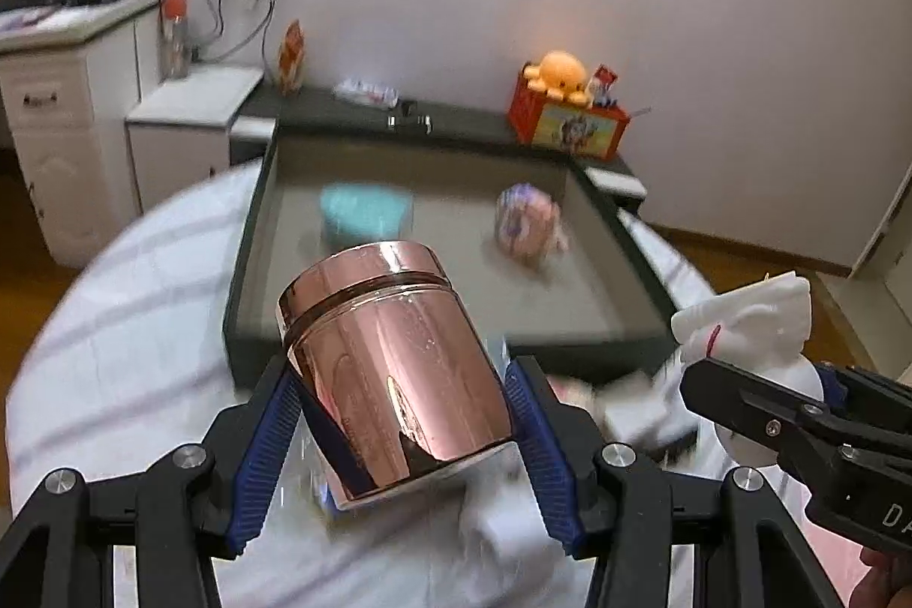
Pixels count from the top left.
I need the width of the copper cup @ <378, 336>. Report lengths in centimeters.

My estimate is 4.3 cm.

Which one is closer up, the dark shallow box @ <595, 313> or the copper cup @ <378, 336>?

Going with the copper cup.

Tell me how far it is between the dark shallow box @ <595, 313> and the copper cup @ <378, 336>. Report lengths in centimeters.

About 27.9 cm.

